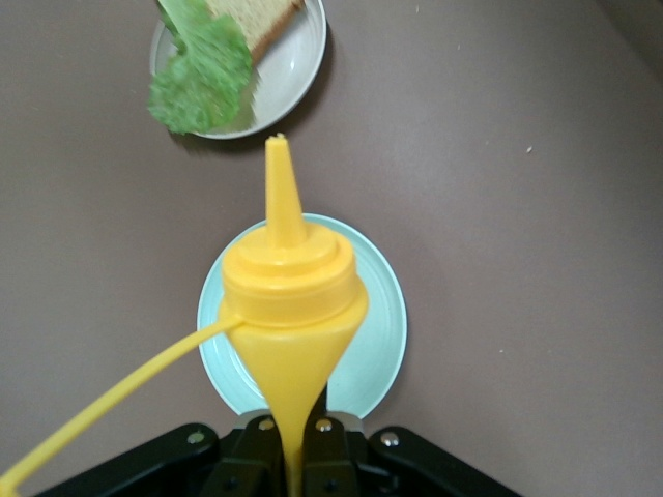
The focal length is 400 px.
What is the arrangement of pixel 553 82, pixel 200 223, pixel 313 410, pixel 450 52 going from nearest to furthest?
pixel 313 410
pixel 553 82
pixel 450 52
pixel 200 223

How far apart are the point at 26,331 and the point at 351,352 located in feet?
1.30

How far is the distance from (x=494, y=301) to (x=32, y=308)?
513 mm

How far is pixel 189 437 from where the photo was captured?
0.355 feet

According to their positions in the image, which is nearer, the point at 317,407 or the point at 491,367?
the point at 317,407

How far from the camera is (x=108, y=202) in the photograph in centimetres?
46.1

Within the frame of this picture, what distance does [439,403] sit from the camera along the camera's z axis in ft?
1.12

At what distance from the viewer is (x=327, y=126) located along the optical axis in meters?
0.40

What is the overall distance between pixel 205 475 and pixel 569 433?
31.5 centimetres

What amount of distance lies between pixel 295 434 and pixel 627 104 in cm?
37.6

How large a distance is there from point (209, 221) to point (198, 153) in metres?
0.08

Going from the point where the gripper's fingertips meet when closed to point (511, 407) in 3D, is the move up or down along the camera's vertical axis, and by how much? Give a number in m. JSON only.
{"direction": "down", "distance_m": 0.069}

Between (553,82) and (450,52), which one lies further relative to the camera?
(450,52)

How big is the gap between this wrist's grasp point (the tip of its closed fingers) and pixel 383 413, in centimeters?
21.4

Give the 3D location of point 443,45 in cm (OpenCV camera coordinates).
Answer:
(10.4, -19.5, 37.8)

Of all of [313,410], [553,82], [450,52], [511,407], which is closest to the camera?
[313,410]

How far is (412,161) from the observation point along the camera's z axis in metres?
0.37

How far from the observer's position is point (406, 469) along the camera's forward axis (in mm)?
97

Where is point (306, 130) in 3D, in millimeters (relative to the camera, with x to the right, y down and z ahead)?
(-28, -121, 405)

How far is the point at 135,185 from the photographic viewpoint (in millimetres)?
453

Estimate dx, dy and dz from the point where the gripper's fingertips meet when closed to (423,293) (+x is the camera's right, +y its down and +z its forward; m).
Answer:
(0.090, -0.021, 0.192)

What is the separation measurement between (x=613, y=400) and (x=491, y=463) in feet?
0.35

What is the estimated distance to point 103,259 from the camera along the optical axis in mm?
453

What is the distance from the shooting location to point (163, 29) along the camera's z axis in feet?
1.42

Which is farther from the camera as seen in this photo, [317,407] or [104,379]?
[104,379]

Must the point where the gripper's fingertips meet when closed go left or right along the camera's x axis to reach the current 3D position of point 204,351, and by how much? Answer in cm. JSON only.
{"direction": "left", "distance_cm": 11.2}

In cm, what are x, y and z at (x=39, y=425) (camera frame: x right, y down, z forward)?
(-33.3, 19.8, 44.9)
